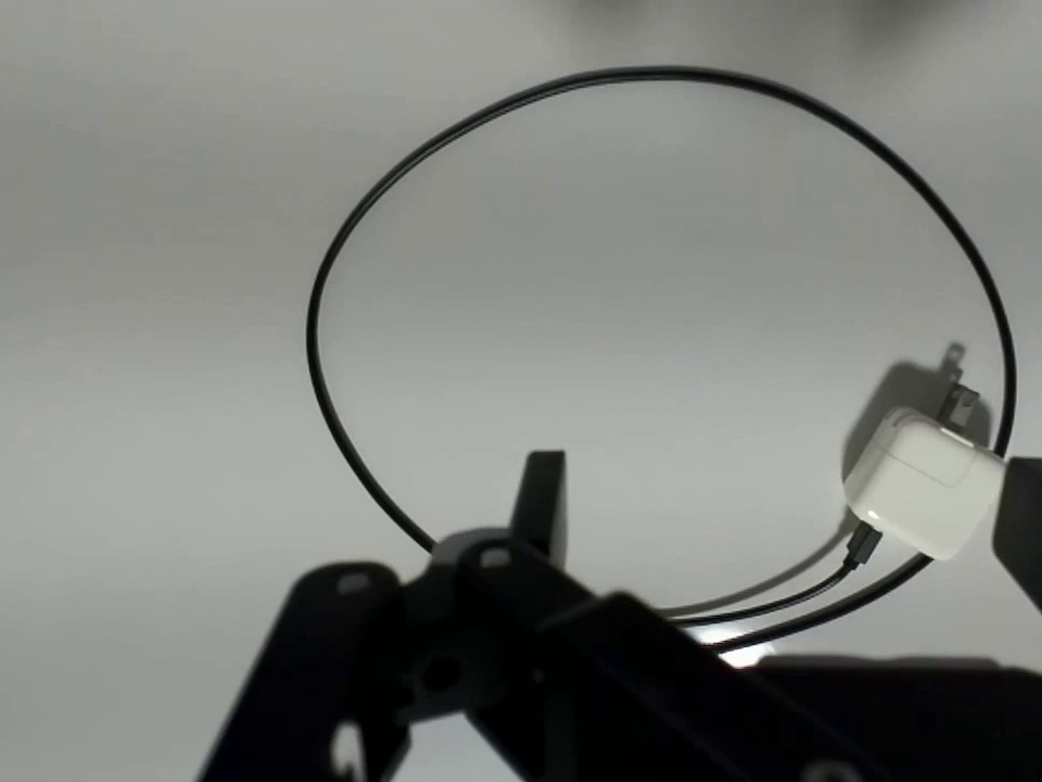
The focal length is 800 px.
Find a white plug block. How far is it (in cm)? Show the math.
Position in the image: (923, 487)
Edges: (896, 537), (955, 433)
Size in pixels = √((955 - 896)² + (537 - 433)²) = 120 px
Real size ≈ 4.5 cm
Depth = focal length · real size / size in pixels = 800 · 4.5 / 120 = 30.0 cm
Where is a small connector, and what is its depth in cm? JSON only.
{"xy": [864, 539], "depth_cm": 31.4}
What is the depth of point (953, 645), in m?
0.341
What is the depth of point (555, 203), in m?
0.319
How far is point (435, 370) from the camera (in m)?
0.336
